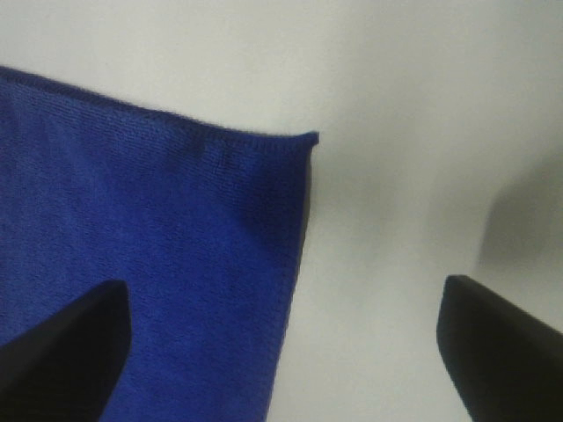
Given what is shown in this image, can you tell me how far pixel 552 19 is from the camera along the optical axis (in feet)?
0.409

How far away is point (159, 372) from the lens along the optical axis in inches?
8.68

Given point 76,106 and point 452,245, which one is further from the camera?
point 76,106

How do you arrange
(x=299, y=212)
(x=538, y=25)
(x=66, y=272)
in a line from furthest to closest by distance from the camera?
1. (x=66, y=272)
2. (x=299, y=212)
3. (x=538, y=25)

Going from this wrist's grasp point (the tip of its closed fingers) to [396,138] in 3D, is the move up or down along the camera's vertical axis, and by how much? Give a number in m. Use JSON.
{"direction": "up", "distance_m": 0.051}

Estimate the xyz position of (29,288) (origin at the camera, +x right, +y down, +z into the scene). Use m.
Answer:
(-0.136, 0.050, 0.240)

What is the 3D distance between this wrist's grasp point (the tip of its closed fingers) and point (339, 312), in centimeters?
6.0

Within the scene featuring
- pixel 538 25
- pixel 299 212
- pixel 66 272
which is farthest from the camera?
pixel 66 272

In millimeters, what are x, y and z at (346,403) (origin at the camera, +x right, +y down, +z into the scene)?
(27, 86, 184)

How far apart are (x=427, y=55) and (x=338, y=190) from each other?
5.4 centimetres

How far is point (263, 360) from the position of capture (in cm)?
19.4

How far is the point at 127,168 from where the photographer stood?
0.193m

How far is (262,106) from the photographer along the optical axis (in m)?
0.164

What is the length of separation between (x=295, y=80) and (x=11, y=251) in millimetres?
184

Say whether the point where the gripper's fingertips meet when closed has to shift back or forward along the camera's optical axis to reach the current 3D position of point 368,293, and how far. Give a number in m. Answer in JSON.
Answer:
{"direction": "forward", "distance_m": 0.047}

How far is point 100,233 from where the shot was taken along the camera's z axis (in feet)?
0.688

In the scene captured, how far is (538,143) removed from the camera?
0.438 feet

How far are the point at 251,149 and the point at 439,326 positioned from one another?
9.0 cm

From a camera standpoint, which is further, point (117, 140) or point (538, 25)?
point (117, 140)

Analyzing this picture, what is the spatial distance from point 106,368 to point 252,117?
0.321 feet

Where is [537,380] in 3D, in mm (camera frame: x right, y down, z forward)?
(46, 33, 80)

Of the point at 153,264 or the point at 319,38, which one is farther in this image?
the point at 153,264

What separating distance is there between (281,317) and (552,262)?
0.101 meters

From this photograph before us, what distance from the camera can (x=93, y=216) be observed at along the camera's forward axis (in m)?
0.209

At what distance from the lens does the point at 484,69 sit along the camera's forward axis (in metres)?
0.134

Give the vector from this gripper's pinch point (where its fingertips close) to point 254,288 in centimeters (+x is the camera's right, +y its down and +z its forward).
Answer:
(-1.2, 0.8, 6.5)
